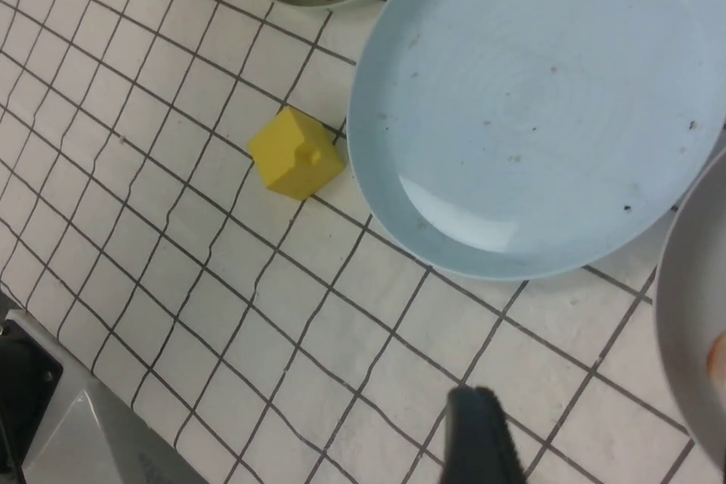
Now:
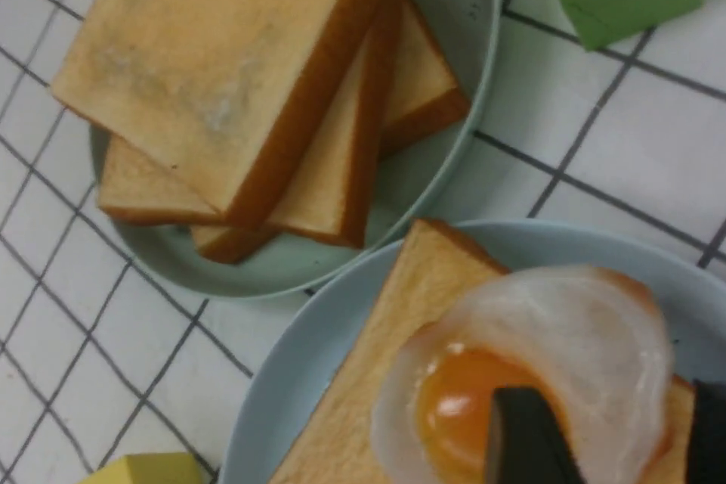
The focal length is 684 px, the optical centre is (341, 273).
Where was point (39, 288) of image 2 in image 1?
[195, 59]
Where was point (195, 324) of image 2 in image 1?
[314, 47]
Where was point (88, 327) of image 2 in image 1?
[236, 73]
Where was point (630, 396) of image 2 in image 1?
out of view
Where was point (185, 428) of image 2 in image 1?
[315, 113]
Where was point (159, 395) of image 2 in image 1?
[293, 98]
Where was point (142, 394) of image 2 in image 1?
[282, 100]
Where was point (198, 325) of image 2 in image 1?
[317, 47]
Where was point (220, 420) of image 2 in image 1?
[339, 99]
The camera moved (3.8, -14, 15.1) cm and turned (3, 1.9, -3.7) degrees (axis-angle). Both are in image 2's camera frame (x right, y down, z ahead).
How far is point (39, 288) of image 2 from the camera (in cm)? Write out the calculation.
In image 1: (195, 59)
Lens distortion: small
Without the rotation = (195, 59) rotated by (-3, -1.9, 3.7) degrees = (186, 87)
Parallax in y = 87 - 288 = -201 px
Pixels from centre = 87 - 273 = -186 px
Depth = (focal length · move down - pixels from centre · move ahead) / parallax = (684 · (-14) - (-186) · 15.1) / (-201) = (-9576 - (-2808.6)) / (-201) = -6767.4 / (-201) = 33.7 cm
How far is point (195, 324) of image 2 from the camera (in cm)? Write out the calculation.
In image 1: (314, 47)
Lens distortion: small
Without the rotation = (314, 47) rotated by (-3, -1.9, 3.7) degrees = (305, 84)
Parallax in y = 84 - 324 = -240 px
Pixels from centre = 84 - 273 = -189 px
Depth = (focal length · move down - pixels from centre · move ahead) / parallax = (684 · (-14) - (-189) · 15.1) / (-240) = (-9576 - (-2853.9)) / (-240) = -6722.1 / (-240) = 28.0 cm
